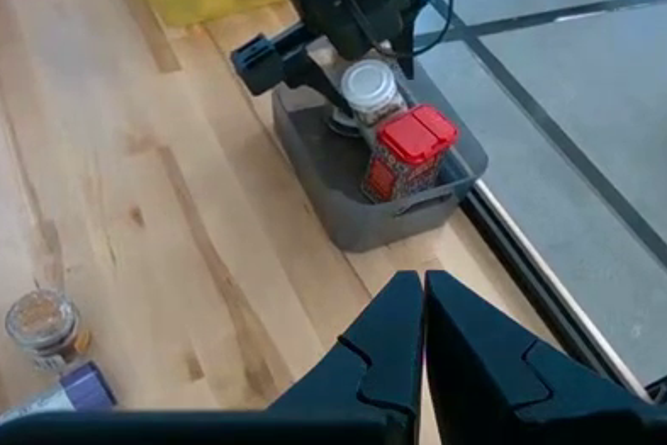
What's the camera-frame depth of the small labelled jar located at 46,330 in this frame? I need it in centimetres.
Somewhere near 34.4 centimetres.
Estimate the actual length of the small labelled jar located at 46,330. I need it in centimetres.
It measures roughly 5.6 centimetres.
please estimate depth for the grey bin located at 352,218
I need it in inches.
Roughly 17.4 inches.
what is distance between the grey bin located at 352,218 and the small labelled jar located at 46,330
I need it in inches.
About 8.7 inches.
